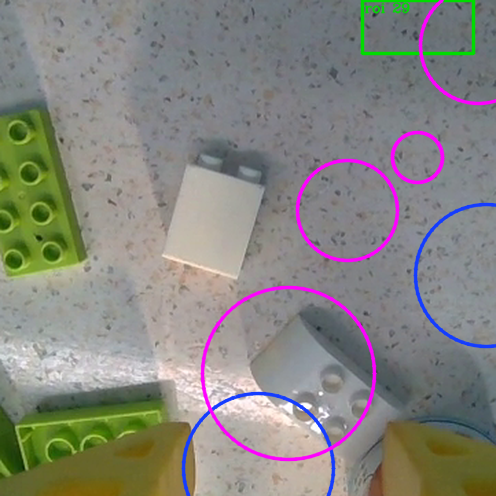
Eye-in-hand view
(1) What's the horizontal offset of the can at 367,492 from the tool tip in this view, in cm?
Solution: 3.4 right
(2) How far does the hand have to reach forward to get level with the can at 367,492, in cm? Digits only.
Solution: 8.4
